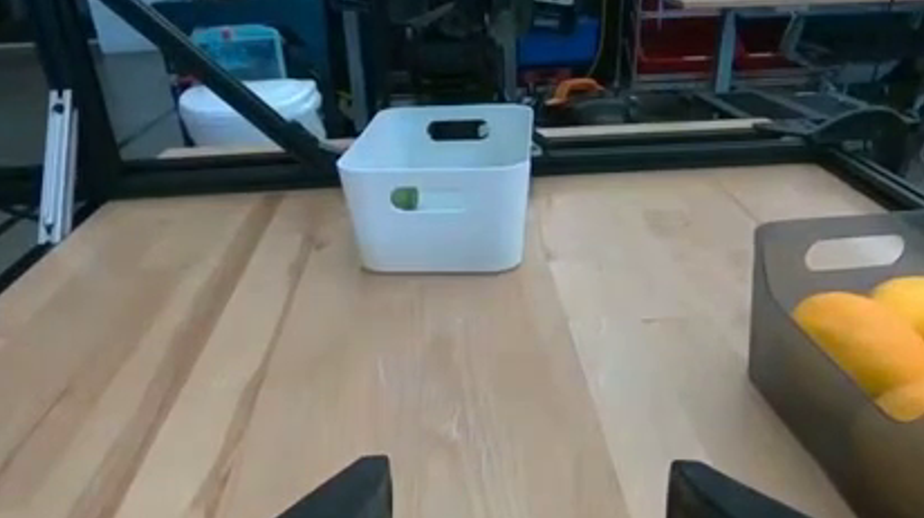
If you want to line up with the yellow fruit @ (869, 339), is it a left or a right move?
Right
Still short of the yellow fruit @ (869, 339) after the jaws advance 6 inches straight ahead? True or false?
True
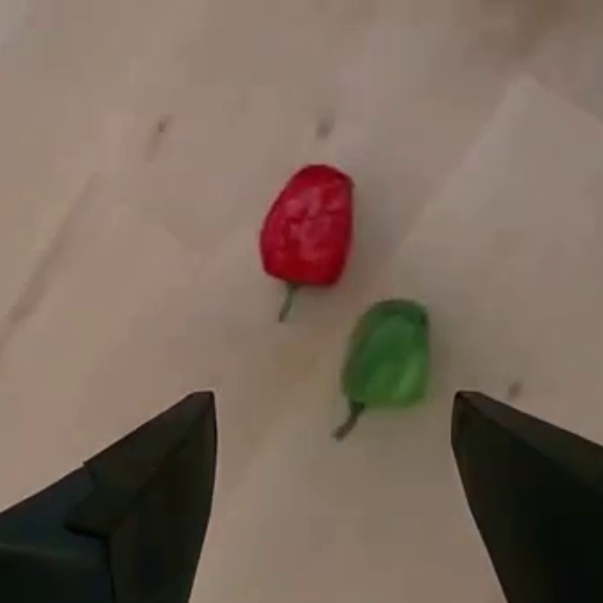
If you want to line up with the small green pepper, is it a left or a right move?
Right
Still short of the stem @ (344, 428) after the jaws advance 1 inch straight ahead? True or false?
True
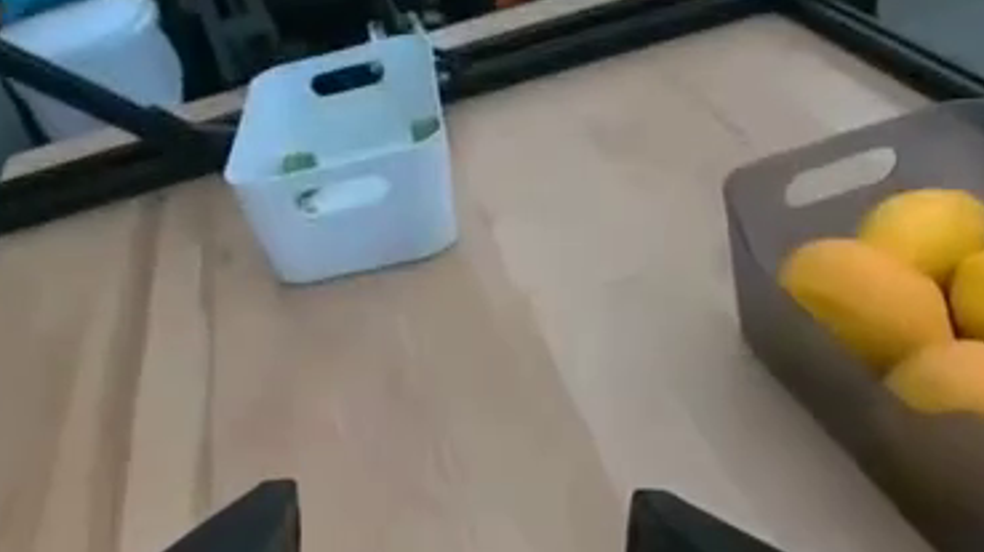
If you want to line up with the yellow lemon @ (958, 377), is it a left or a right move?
Right
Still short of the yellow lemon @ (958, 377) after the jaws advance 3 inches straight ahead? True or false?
True
